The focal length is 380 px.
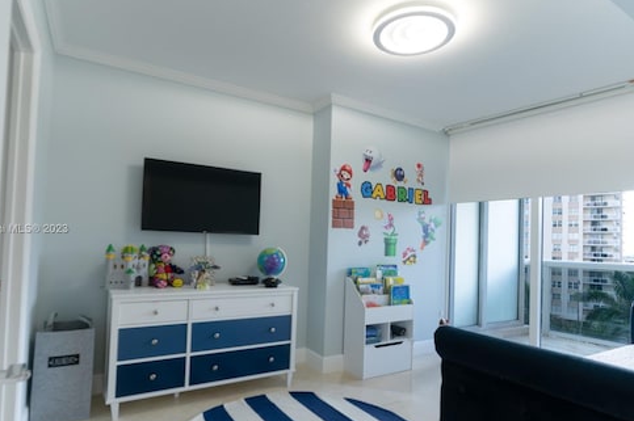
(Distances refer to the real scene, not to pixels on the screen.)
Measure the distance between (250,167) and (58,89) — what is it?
147 cm

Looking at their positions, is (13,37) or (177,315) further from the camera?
(177,315)

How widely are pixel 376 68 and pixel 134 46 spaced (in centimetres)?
173

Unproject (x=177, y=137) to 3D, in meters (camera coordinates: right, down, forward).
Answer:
(-1.12, -0.59, 3.08)

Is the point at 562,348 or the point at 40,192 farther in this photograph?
the point at 562,348

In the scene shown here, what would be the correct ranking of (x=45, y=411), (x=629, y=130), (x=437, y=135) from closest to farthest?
(x=45, y=411) < (x=629, y=130) < (x=437, y=135)

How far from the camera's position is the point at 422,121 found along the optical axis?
4073mm

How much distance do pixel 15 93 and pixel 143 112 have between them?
1.09 m

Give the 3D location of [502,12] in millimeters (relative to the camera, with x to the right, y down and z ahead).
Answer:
(1038, -1106, 2157)

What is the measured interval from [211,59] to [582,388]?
2859mm

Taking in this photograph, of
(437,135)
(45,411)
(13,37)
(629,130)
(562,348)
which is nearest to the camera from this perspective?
(13,37)

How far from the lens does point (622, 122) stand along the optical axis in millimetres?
3015

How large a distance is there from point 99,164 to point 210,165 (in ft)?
2.65

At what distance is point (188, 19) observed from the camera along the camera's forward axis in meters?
2.35

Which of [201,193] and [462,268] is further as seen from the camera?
[462,268]

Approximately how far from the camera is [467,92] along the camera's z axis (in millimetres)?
3284

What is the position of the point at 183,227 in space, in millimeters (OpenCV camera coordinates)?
(-1041, 138, 2928)

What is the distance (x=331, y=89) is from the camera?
131 inches

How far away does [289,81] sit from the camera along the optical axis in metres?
3.18

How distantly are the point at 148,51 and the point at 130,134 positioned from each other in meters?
0.61

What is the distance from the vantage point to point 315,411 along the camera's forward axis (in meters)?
2.47

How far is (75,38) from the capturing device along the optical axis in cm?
260

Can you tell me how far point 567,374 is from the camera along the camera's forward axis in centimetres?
101
